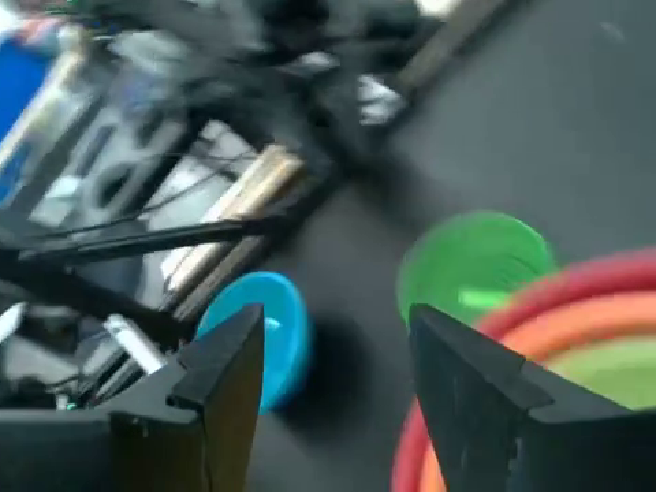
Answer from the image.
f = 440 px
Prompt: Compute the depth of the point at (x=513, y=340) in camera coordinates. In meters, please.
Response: It's 0.268 meters away.

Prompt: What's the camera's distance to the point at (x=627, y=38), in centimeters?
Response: It's 46.1 centimeters away.

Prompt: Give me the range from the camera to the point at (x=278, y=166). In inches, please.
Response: I'd estimate 24.0 inches.

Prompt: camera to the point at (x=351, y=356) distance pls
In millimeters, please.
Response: It's about 455 millimeters away.

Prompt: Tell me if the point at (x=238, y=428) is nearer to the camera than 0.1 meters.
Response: yes

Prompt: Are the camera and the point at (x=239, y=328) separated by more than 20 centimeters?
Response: no

